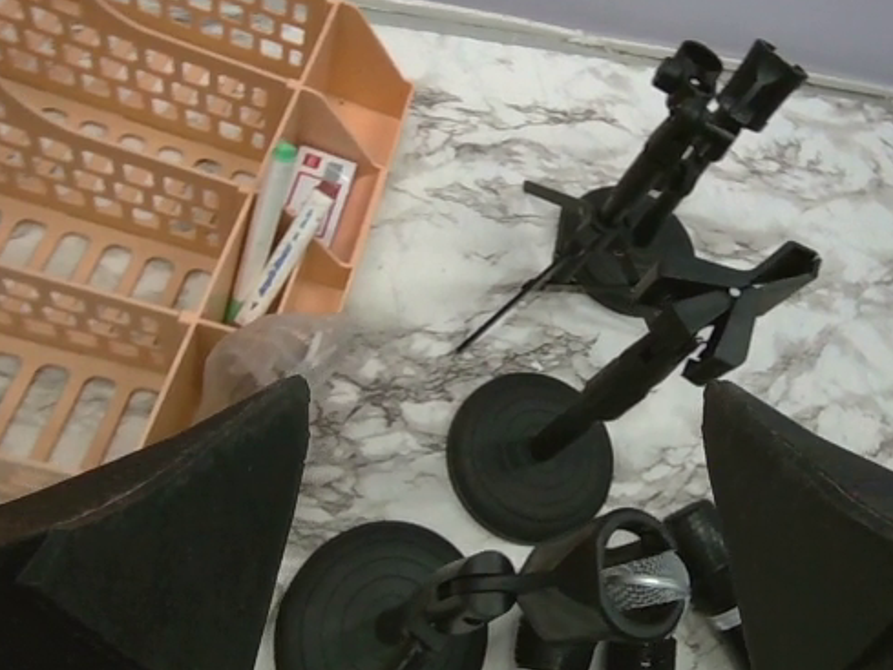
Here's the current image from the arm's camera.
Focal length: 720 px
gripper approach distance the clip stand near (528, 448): 13.6 centimeters
